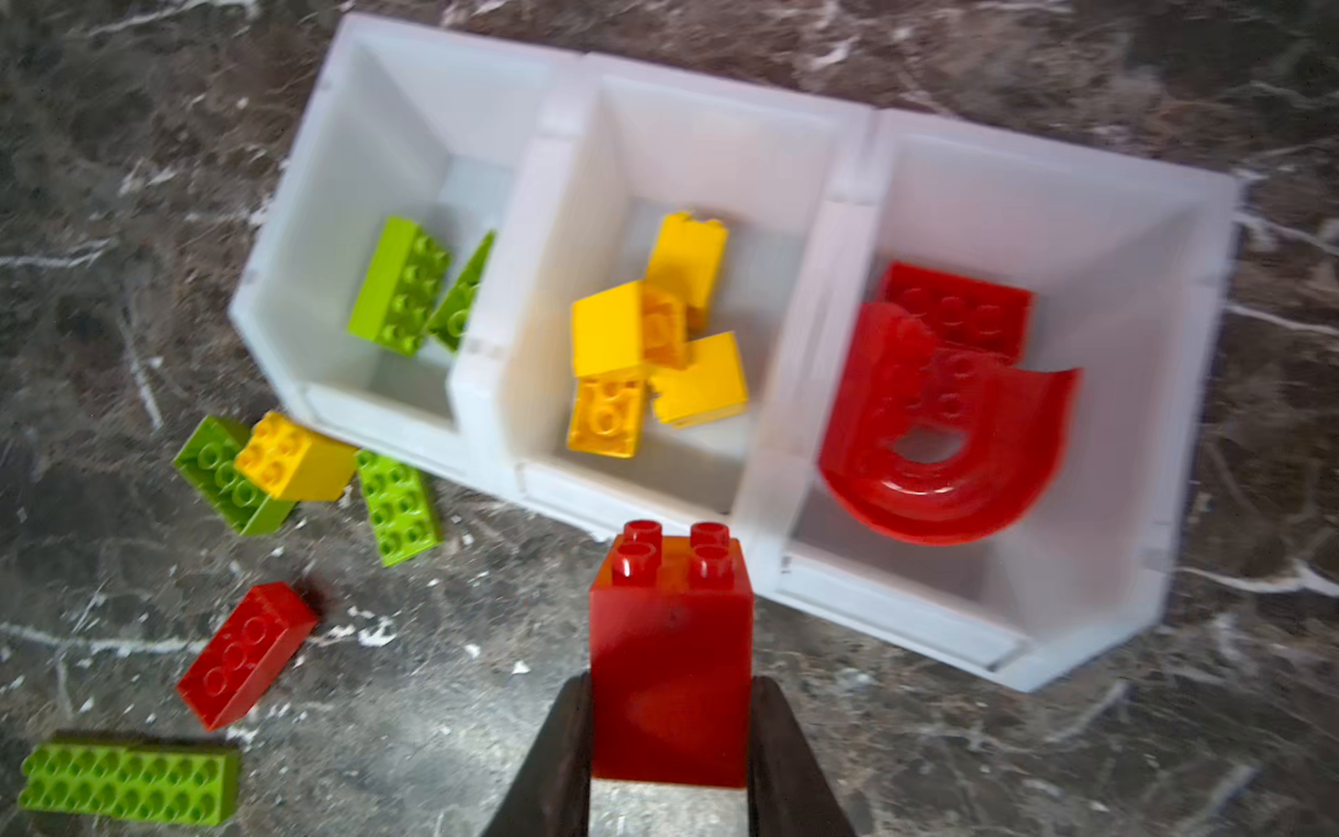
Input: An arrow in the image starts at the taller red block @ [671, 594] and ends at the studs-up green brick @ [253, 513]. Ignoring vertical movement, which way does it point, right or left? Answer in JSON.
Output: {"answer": "left"}
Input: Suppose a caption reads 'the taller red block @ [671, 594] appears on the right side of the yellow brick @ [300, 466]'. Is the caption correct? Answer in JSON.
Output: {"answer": "yes"}
